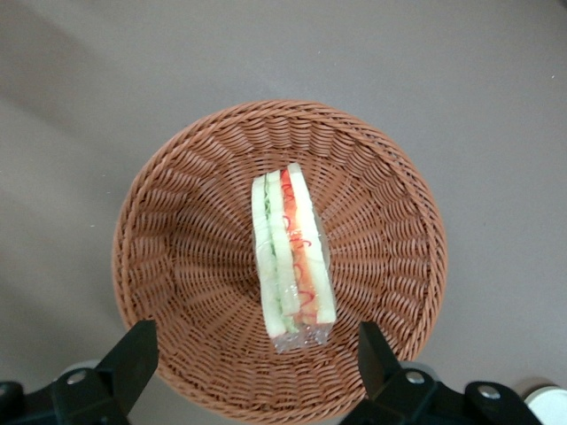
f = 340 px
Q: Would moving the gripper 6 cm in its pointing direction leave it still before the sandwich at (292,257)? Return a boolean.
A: true
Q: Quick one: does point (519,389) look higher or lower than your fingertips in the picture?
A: lower
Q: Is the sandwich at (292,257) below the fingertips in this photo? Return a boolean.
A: false
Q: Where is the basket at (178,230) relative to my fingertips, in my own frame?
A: left by 9.3 cm, up by 1.0 cm and forward by 17.9 cm
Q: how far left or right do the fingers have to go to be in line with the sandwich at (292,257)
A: right by 1.8 cm
